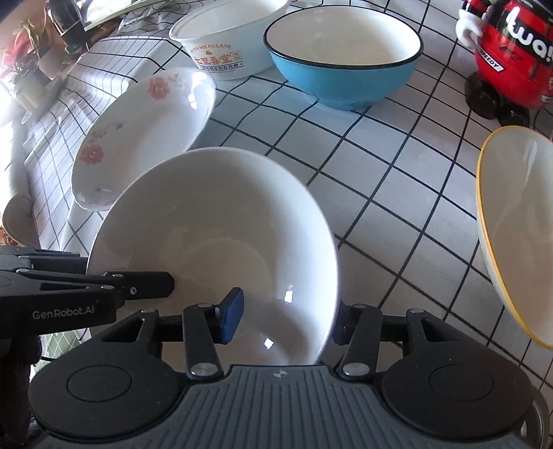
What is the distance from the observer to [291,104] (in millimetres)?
233

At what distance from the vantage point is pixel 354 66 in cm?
14.6

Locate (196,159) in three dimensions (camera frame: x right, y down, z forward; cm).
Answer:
(-4.9, -4.3, 14.0)

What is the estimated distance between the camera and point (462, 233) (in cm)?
16.6

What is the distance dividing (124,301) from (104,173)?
183 millimetres

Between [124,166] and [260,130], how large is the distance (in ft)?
0.510

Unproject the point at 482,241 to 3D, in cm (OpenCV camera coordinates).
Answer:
(10.6, 0.4, 10.5)

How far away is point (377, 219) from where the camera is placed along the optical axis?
0.182 meters

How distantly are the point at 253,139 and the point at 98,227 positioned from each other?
7.57 inches

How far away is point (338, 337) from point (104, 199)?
24.0cm

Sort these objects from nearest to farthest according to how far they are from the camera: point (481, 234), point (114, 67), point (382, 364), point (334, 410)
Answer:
point (334, 410) → point (481, 234) → point (382, 364) → point (114, 67)

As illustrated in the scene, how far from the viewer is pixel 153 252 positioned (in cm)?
15.5

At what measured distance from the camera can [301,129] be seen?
220 millimetres

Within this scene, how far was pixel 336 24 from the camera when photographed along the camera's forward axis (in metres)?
0.197

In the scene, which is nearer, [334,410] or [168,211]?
[334,410]

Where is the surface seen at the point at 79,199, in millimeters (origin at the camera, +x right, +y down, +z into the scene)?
(-202, -35, 199)

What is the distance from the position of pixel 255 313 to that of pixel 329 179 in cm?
11.7

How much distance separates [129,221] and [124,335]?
9.7cm

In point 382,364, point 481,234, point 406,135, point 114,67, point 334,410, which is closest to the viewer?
point 334,410

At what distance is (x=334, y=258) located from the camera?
0.104 metres

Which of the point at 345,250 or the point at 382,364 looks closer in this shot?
the point at 382,364

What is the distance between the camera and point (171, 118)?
0.819ft

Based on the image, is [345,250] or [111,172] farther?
[111,172]
